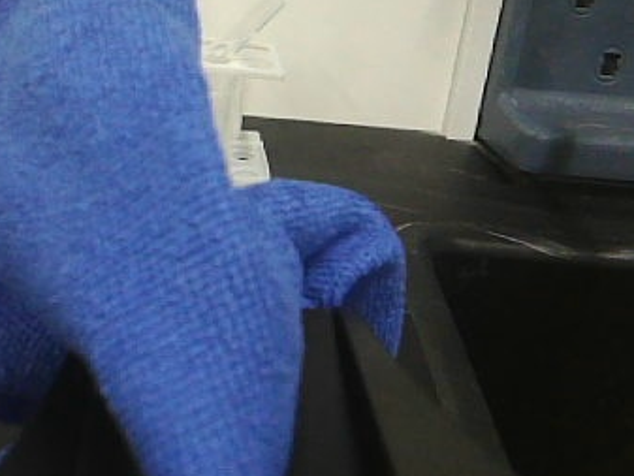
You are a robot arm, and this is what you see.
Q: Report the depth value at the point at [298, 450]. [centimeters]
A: Depth: 9.7 centimeters.
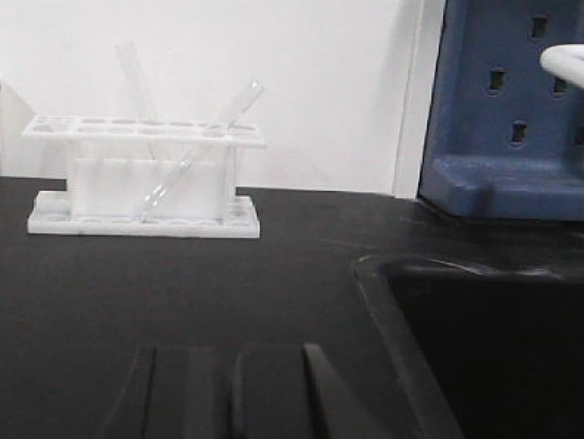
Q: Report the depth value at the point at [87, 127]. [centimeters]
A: Depth: 67.9 centimeters.
